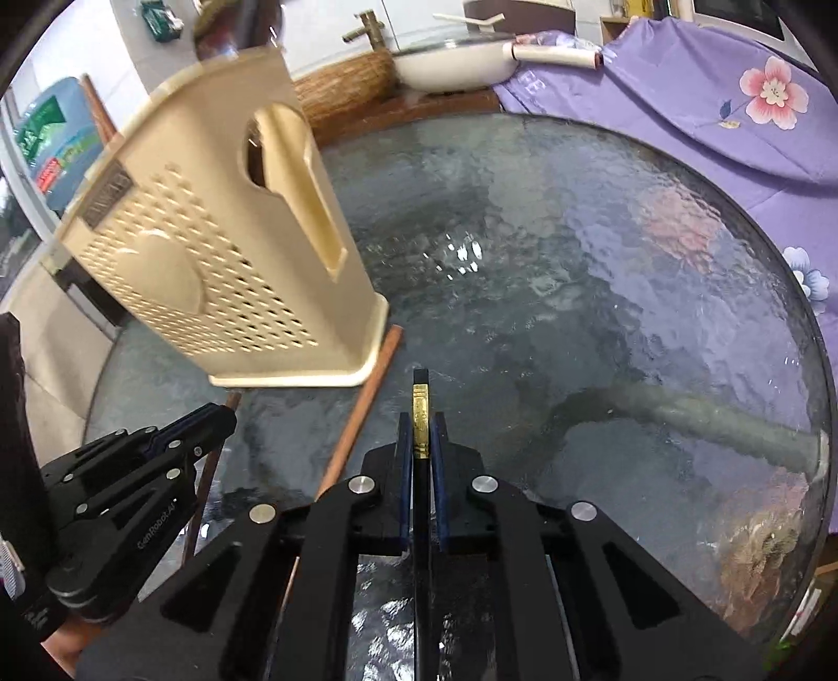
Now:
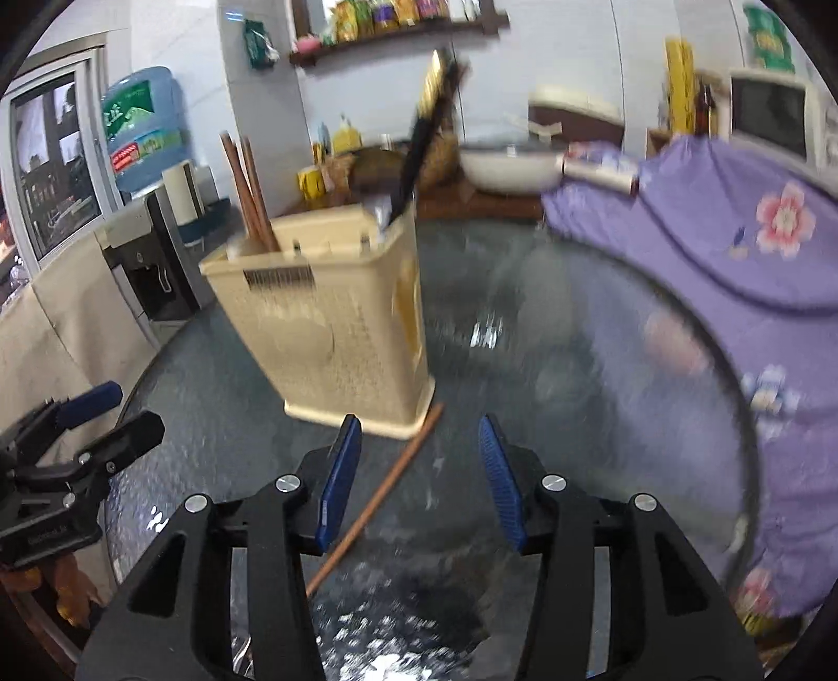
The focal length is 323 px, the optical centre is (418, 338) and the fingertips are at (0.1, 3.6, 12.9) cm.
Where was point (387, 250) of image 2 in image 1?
[207, 72]
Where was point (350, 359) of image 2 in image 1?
[227, 281]
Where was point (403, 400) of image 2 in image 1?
[329, 329]
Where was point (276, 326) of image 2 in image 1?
[133, 266]
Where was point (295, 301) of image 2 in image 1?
[131, 222]
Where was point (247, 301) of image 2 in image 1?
[97, 250]
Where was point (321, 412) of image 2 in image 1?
[252, 376]
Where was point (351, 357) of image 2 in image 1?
[224, 276]
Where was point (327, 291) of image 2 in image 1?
[147, 181]
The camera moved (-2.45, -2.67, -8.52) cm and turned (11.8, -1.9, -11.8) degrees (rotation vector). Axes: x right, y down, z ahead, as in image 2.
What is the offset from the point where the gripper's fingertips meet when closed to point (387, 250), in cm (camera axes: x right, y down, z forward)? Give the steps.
In image 1: (207, 72)
Lens distortion: too large to triangulate
Depth by eye ≈ 15.2 cm
Right of the camera ≈ -1.5 cm
Down from the camera ≈ -4.3 cm
From the fingertips = (right, down, depth) - fingertips = (-1.5, -4.3, 15.2) - (0.1, 3.6, 12.9) = (-1.6, -7.9, 2.3) cm
Is that point where the fingertips would close? no
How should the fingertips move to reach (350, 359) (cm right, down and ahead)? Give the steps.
In image 1: (227, 281)
Lens distortion: too large to triangulate
Depth by eye ≈ 19.9 cm
Right of the camera = (x - centre x) * depth / focal length = (350 - 418) * 19.9 / 323 = -4.2 cm
Down from the camera = (y - centre y) * depth / focal length = (359 - 338) * 19.9 / 323 = 1.3 cm
From the fingertips = (right, down, depth) - fingertips = (-4.2, 1.3, 19.9) - (0.1, 3.6, 12.9) = (-4.3, -2.3, 7.0) cm
Is that point where the fingertips would close? no
